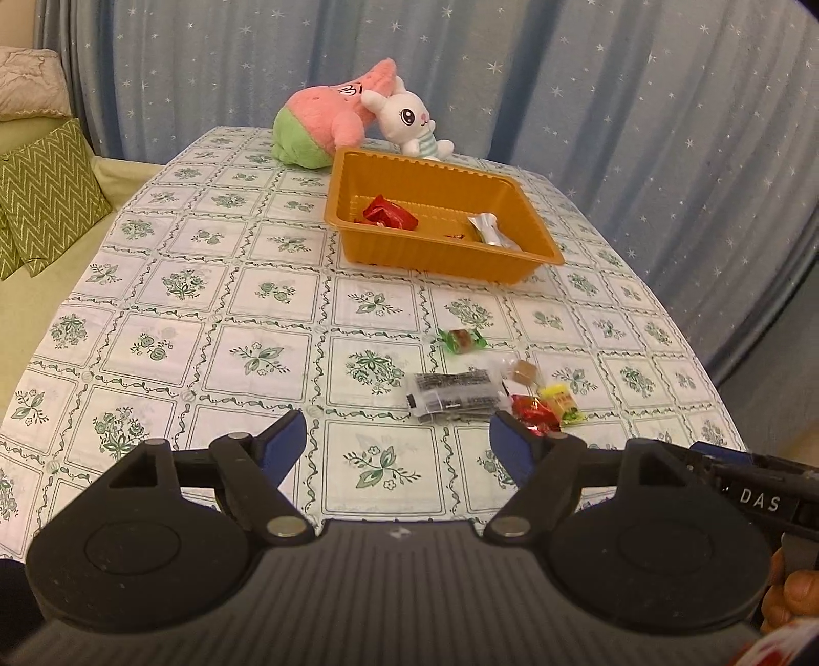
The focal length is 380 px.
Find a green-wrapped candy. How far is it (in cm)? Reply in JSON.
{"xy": [460, 339], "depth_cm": 35.3}
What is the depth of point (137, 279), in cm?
33.4
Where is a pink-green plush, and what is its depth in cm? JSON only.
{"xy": [327, 118], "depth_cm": 51.8}
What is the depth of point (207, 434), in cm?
24.6
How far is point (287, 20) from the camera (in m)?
0.69
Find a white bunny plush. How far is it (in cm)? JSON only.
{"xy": [409, 120], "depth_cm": 56.9}
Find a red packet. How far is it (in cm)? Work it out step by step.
Position in the image: (388, 212)
Opposite edges: (365, 207), (417, 219)
Size in pixels = √((417 - 365)² + (219 - 207)²) = 53 px
True size ≈ 6.8 cm
Depth = focal length × true size / size in pixels = 380 × 6.8 / 53 = 48.8 cm
